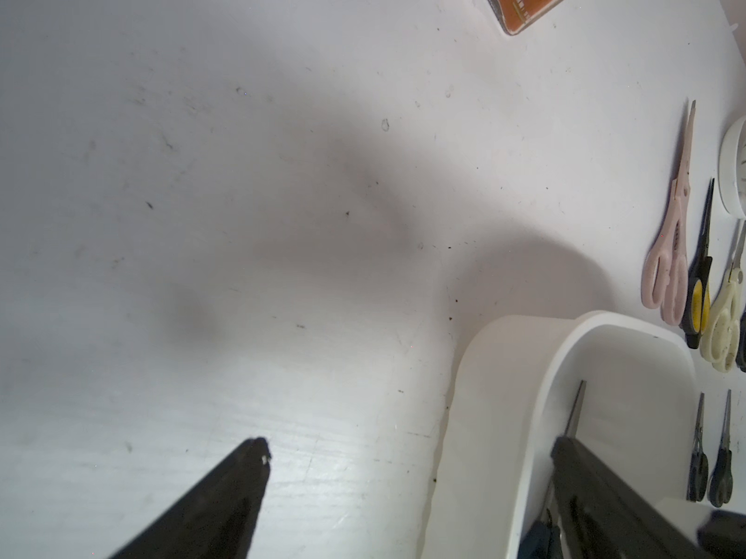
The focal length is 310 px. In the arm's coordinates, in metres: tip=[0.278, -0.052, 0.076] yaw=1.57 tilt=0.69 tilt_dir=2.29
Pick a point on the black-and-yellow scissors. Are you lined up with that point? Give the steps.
Black-and-yellow scissors: at (694, 319)
Where the gripper would land if lowered vertically: (340, 381)
Error right in the image ≈ 0.380 m
Error up in the image ≈ -0.006 m (as if seen from straight overhead; perspective puts the point's pixel above the landing spot)
Image right, in the arm's axes = (cos(yaw), sin(yaw)) = (cos(1.57), sin(1.57)) = (0.001, 1.000)
Image up, in the arm's axes = (-sin(yaw), cos(yaw)) = (-1.000, 0.001)
Move = error right * image right + error up * image up = 0.380 * (0.001, 1.000) + (-0.006) * (-1.000, 0.001) = (0.006, 0.380) m
New position = tip + move = (0.278, -0.052) + (0.006, 0.380) = (0.284, 0.328) m
Distance to move = sqrt(0.006^2 + 0.380^2) = 0.380 m
Lined up (within 0.02 m)? 0.380 >= 0.02, so no
